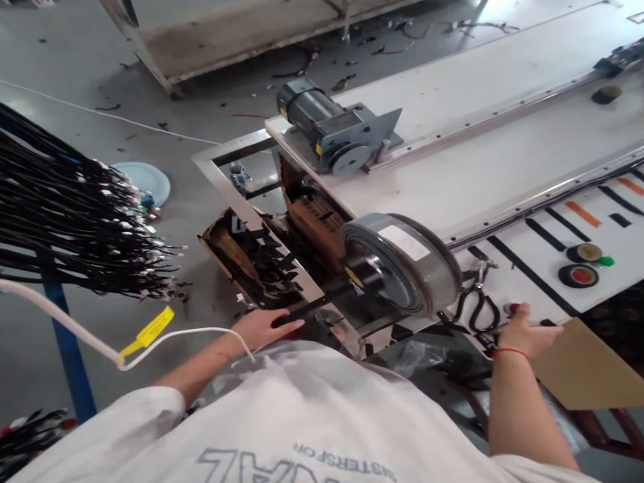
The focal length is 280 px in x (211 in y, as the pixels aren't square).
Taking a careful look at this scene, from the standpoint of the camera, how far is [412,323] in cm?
50.9

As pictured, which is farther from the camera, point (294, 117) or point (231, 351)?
point (294, 117)

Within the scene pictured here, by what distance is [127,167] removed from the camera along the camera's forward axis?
1.71 m

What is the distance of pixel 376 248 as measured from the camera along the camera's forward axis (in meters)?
0.39

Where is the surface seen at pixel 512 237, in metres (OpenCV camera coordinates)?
(0.387, -0.007, 0.585)

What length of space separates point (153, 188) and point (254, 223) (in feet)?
4.46

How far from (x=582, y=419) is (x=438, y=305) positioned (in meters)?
1.23

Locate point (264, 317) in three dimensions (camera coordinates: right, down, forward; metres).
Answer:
(-0.095, 0.167, 0.442)

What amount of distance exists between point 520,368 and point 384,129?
1.942ft

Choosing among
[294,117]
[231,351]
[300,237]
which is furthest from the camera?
[300,237]

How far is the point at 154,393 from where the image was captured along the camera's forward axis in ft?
0.96

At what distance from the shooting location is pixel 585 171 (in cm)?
63.7

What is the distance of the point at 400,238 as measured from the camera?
0.35 m

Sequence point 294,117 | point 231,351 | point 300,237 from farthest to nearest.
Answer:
point 300,237, point 294,117, point 231,351

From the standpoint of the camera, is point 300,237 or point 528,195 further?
point 300,237

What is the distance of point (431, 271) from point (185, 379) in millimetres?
373

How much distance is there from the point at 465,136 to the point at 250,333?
70.0 cm

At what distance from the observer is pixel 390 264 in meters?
0.37

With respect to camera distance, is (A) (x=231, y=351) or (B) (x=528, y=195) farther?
(B) (x=528, y=195)

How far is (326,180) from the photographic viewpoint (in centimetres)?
61.7

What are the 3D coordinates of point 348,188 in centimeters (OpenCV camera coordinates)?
(5.7, -14.6, 61.6)

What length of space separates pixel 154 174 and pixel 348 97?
1.38 meters

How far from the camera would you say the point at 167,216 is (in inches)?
62.63
